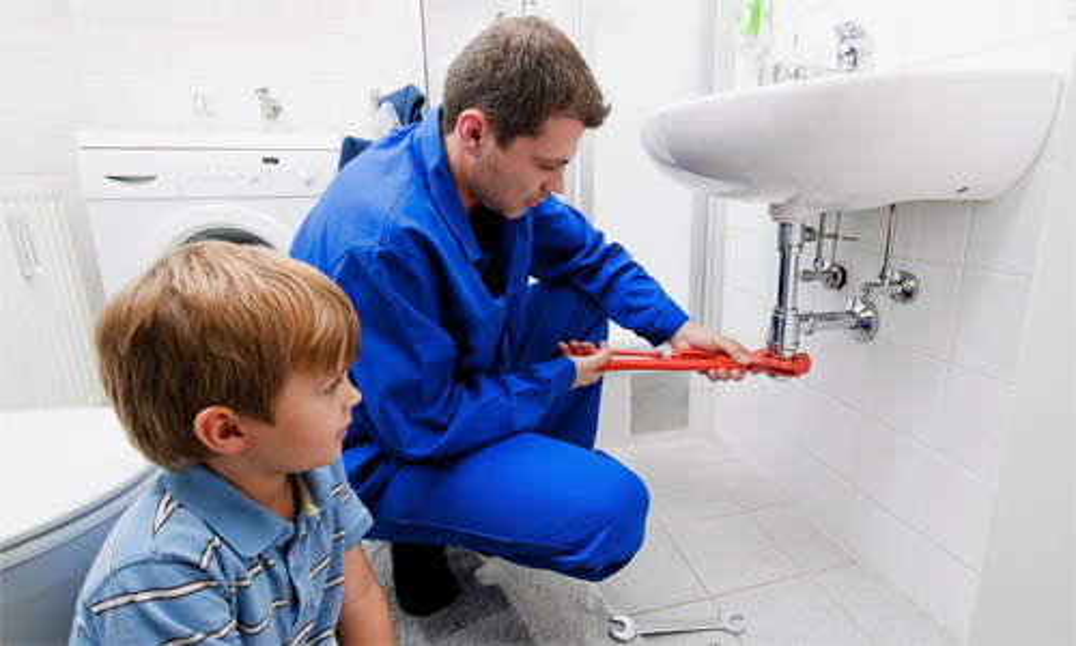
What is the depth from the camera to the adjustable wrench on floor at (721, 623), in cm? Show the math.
Edge pixels: (608, 628), (746, 627)
Real span across the view: about 21.7 cm
Span in the image = sqrt((746 - 608)^2 + (628 - 627)^2) = 138 px
Focal length: about 580 px
Distance from the camera = focal length * real span / span in the image = 580 * 21.7 / 138 = 91.2 cm
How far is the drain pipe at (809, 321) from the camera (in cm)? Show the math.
Edge pixels: (793, 222), (793, 357)
Real span across the view: about 23.9 cm
Span in the image = 357 - 222 = 135 px
Distance from the camera = focal length * real span / span in the image = 580 * 23.9 / 135 = 102.7 cm
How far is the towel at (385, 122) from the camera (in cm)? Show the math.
Edge pixels: (340, 150), (425, 96)
Real span across the view: about 25.2 cm
Span in the image = sqrt((425 - 340)^2 + (150 - 96)^2) = 101 px
Distance from the camera = focal length * real span / span in the image = 580 * 25.2 / 101 = 144.7 cm
